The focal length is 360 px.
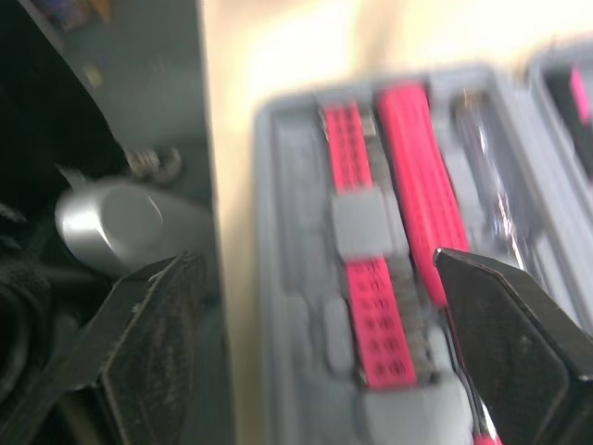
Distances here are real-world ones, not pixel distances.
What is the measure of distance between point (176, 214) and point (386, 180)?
0.872 feet

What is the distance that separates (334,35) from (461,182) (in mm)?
119

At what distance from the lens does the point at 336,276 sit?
5.72 inches

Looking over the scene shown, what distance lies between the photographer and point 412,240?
14.4 centimetres

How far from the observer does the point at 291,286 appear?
147 millimetres

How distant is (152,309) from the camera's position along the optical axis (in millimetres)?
65

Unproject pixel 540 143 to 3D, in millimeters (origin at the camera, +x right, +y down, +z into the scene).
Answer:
(99, -32, 149)

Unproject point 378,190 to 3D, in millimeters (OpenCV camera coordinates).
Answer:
(32, -13, 150)

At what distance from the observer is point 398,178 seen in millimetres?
154

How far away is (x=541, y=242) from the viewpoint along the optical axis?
13.7 cm

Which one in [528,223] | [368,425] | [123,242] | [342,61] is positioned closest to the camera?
[368,425]

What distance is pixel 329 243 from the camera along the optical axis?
0.152m

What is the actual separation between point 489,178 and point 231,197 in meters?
0.116

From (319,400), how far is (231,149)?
124 mm

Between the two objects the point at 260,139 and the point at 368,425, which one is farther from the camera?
the point at 260,139

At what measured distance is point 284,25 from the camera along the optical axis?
0.222 meters

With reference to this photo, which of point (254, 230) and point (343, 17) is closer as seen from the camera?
point (254, 230)

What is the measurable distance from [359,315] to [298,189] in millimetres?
63

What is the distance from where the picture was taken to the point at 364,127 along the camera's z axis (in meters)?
0.171

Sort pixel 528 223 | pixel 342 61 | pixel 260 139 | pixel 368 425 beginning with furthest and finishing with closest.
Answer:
pixel 342 61 → pixel 260 139 → pixel 528 223 → pixel 368 425

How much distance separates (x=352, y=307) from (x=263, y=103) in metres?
0.105

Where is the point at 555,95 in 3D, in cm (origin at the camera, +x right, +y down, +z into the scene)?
(11.6, -5.7, 16.3)

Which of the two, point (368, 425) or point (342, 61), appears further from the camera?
point (342, 61)
